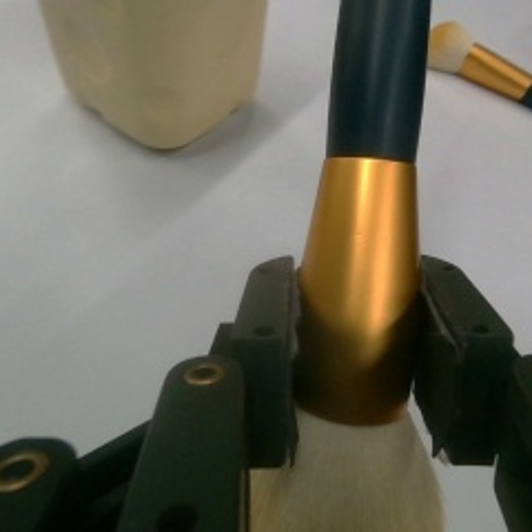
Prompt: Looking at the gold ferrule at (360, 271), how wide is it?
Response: 1.9 centimetres

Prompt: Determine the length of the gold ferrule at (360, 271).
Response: 4.2 centimetres

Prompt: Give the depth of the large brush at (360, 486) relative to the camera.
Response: 7.7 centimetres

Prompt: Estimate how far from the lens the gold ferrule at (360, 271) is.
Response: 7.5 centimetres

